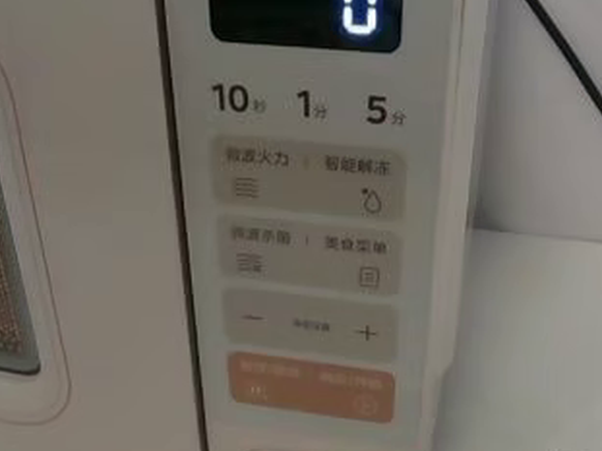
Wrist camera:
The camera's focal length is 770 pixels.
Depth comparison between point column 167, row 376 and point column 426, row 169: which is farther?
a: point column 167, row 376
b: point column 426, row 169
Answer: a
How far back from the lens is point column 117, row 184?
a: 110.1 centimetres
b: 66.8 centimetres
c: 40.5 centimetres
d: 24.6 centimetres
Answer: d
What's the distance from my viewpoint to point column 366, row 318?
a: 15.1 centimetres
b: 39.4 centimetres
c: 24.4 centimetres
Answer: c
How far off is point column 463, row 88 from whoever took this picture?
a: 46.4 centimetres
b: 21.9 centimetres
Answer: b
Estimate the distance that separates point column 270, row 198 and point column 167, row 376.
a: 4.3 centimetres
b: 8.8 centimetres
c: 17.7 centimetres
Answer: b
Estimate, in the real 3D scene, the distance from point column 426, row 169 to point column 107, row 157.
a: 17.2 centimetres
b: 51.4 centimetres
c: 29.7 centimetres
d: 9.9 centimetres
Answer: d
